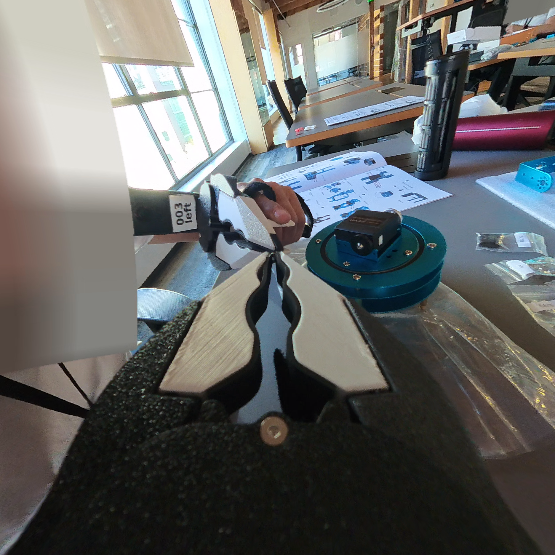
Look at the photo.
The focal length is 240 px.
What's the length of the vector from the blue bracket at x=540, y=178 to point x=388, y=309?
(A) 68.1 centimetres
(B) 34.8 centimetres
(B) 34.8 centimetres
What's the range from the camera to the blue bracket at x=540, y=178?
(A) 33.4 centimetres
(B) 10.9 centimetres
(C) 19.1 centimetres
(A) 33.4 centimetres
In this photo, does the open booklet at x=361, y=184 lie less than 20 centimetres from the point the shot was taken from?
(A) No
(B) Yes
(A) No
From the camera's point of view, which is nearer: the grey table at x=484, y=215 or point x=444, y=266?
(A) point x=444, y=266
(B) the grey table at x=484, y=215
(A) point x=444, y=266
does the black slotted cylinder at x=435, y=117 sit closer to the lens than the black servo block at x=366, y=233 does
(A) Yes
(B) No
(B) No
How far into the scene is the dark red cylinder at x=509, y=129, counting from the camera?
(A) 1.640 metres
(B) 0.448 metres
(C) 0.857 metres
(B) 0.448 metres
